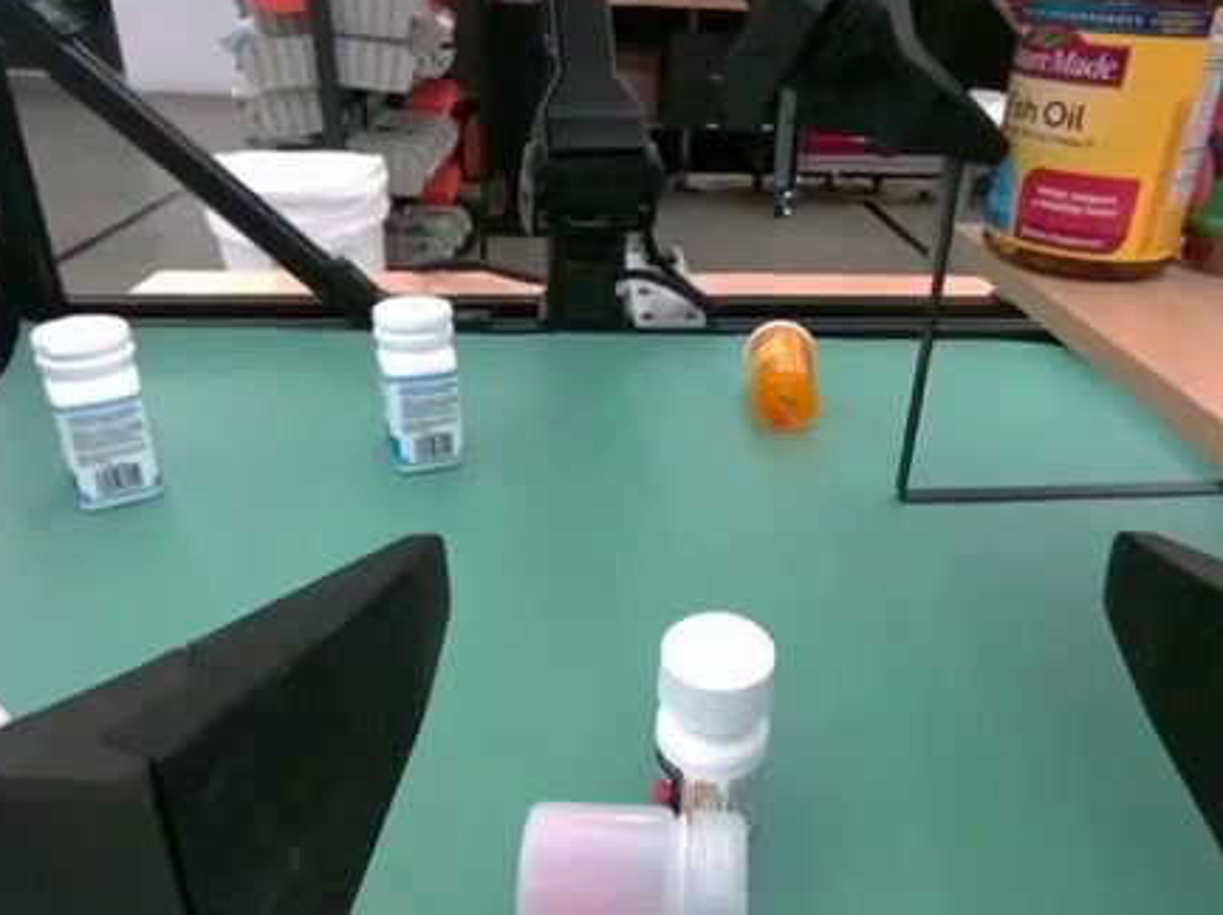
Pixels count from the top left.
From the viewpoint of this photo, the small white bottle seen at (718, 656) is 26.7 centimeters away.
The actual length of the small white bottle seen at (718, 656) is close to 5.7 centimeters.
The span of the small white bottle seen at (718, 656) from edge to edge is 3.2 centimeters.
